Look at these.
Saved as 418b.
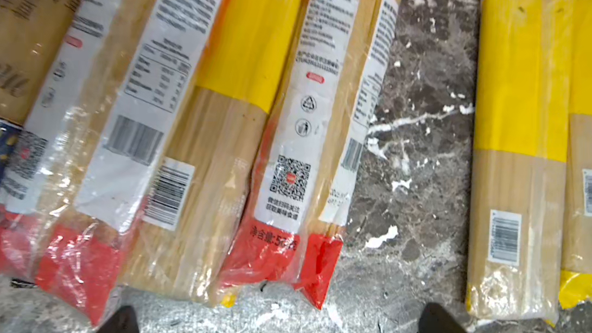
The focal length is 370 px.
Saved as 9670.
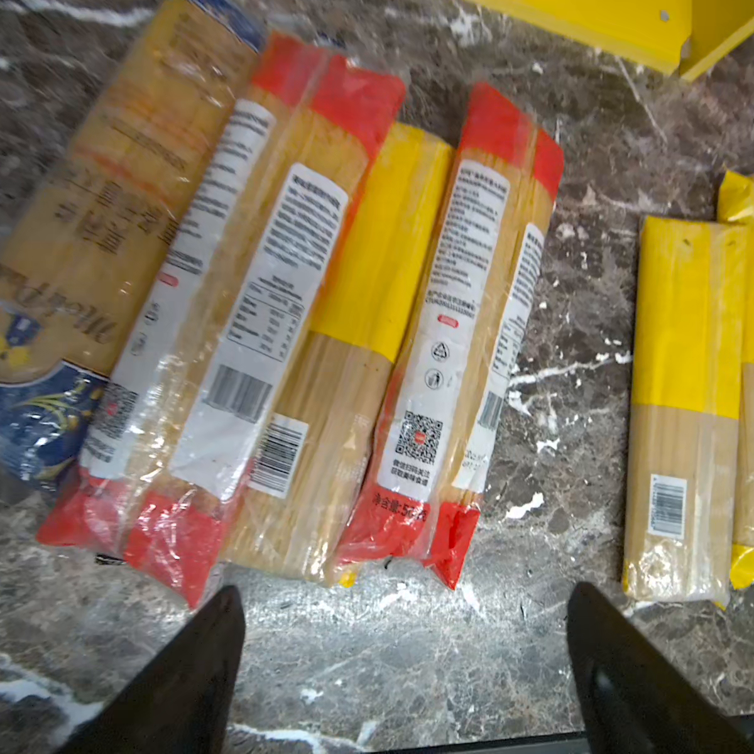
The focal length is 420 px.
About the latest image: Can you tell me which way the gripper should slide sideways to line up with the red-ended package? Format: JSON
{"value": "left"}
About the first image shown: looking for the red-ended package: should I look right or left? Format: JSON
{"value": "left"}
